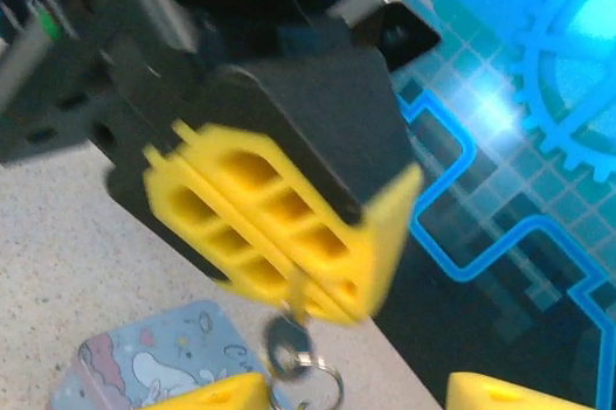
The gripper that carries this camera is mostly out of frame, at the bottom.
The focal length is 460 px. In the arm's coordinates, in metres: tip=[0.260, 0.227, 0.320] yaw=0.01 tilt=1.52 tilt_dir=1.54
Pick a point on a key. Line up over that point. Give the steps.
Key: pixel (286, 344)
Where the gripper would land: below the image
Error right in the image ≈ -0.017 m
Error up in the image ≈ 0.006 m
Image right, in the arm's axes = (cos(yaw), sin(yaw)) = (cos(0.01), sin(0.01)) = (1.000, 0.010)
Image up, in the arm's axes = (-sin(yaw), cos(yaw)) = (-0.010, 1.000)
Move = error right × image right + error up × image up = -0.017 × (1.000, 0.010) + 0.006 × (-0.010, 1.000) = (-0.017, 0.006) m
Target = tip + move = (0.260, 0.227) + (-0.017, 0.006) = (0.243, 0.233) m
Distance to move = √((-0.017)² + 0.006²) = 0.018 m
Lined up before the move (within 0.02 m)? 0.018 < 0.02, so yes
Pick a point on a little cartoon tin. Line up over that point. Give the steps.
Little cartoon tin: pixel (139, 367)
Where the gripper would land: below the image
Error right in the image ≈ -0.009 m
Error up in the image ≈ 0.165 m
Image right, in the arm's axes = (cos(yaw), sin(yaw)) = (cos(0.01), sin(0.01)) = (1.000, 0.010)
Image up, in the arm's axes = (-sin(yaw), cos(yaw)) = (-0.010, 1.000)
Move = error right × image right + error up × image up = -0.009 × (1.000, 0.010) + 0.165 × (-0.010, 1.000) = (-0.011, 0.165) m
Target = tip + move = (0.260, 0.227) + (-0.011, 0.165) = (0.249, 0.392) m
Distance to move = √((-0.011)² + 0.165²) = 0.165 m
Lined up before the move (within 0.02 m)? 0.165 ≥ 0.02, so no
